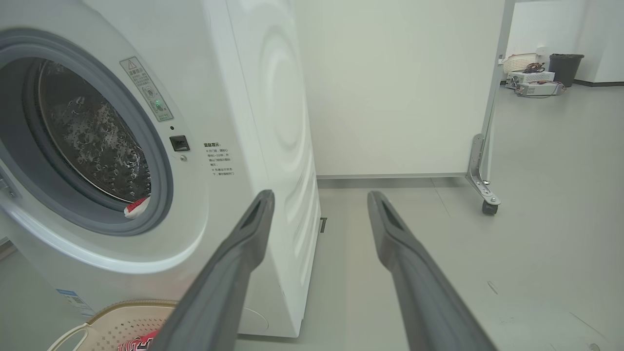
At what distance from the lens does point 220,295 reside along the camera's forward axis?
0.063 metres

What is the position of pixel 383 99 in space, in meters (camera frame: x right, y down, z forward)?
(0.263, -0.333, 0.856)

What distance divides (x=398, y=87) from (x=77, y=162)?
917 millimetres

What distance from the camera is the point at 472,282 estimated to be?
61.7cm

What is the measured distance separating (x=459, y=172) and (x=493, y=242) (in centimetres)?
32.8

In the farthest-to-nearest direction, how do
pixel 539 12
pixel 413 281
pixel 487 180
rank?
pixel 539 12 → pixel 487 180 → pixel 413 281

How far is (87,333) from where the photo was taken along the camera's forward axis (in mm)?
469

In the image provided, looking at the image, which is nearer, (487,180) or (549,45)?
(487,180)

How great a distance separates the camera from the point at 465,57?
2.463 feet

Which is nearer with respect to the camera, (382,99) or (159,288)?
(159,288)

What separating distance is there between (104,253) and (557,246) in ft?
3.833

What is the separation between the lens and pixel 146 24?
24.9cm

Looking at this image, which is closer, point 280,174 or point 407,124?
point 280,174

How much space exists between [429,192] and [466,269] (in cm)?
41.5

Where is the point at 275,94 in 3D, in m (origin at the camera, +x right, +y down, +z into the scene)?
(-0.063, -0.176, 0.430)

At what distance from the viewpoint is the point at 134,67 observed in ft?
0.936

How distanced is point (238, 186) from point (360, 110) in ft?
2.278

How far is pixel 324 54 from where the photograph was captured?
31.89 inches

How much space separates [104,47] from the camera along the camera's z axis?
0.277 m

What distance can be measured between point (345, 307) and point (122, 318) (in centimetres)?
51.7

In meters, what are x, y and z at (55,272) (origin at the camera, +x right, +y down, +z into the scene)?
(-0.584, 0.186, 0.520)

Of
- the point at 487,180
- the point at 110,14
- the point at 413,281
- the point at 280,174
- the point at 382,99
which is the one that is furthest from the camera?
the point at 487,180

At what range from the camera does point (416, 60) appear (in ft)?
2.552
